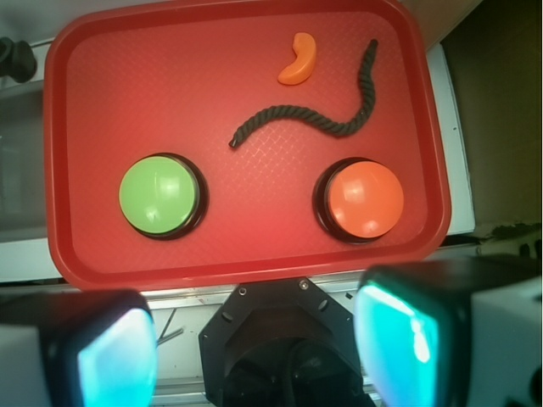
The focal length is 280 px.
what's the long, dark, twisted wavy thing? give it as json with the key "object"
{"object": "rope"}
Where along the depth axis is the green button at (159, 195), counting from the camera?
0.268 m
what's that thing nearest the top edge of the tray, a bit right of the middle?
it's a small orange crescent-shaped piece.
What's the camera depth reading for the spot at (419, 63)?
0.299 m
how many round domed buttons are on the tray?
two buttons
